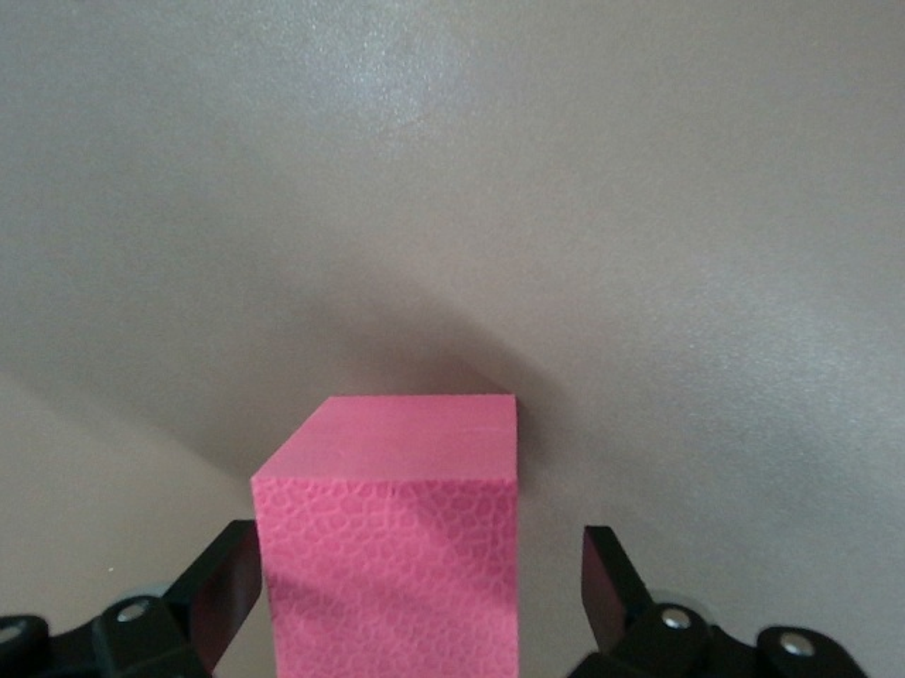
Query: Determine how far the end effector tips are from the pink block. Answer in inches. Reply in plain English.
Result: The pink block sits 2.2 inches from the gripper's fingertips.
